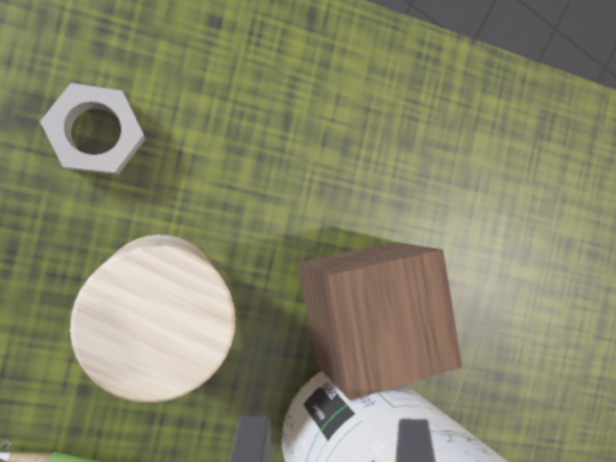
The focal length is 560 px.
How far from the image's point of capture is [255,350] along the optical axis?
0.838 ft

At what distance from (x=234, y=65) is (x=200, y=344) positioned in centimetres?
12.9

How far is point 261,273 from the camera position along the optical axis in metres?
0.254

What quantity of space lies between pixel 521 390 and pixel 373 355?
0.393ft

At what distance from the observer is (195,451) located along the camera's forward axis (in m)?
0.251

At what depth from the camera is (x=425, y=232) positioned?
0.273 m

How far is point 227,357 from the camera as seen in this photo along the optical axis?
0.828 feet

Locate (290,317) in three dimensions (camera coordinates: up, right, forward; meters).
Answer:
(-0.040, -0.008, 0.258)

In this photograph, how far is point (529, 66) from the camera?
0.283 meters

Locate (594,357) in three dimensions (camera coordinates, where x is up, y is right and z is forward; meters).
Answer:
(-0.070, 0.158, 0.301)

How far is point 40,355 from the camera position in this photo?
23.4 cm

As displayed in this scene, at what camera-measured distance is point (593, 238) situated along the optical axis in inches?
11.69
